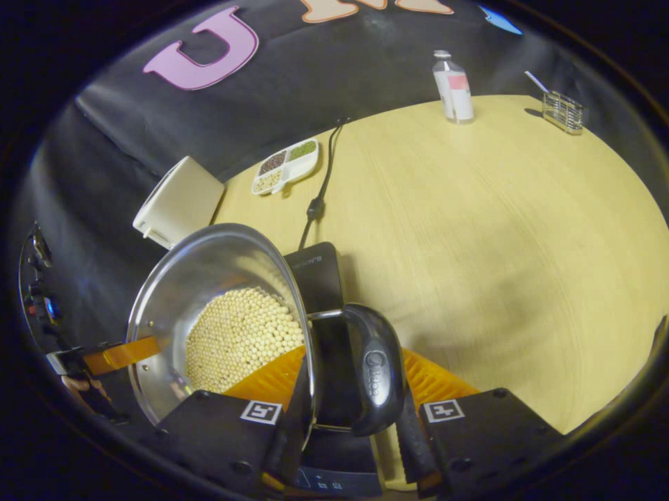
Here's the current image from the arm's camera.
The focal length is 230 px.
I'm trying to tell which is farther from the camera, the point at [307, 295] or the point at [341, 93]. the point at [341, 93]
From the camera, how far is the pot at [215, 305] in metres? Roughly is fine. 0.23 m
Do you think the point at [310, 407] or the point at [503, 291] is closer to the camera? the point at [310, 407]
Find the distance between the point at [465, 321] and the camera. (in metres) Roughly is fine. 0.18 m
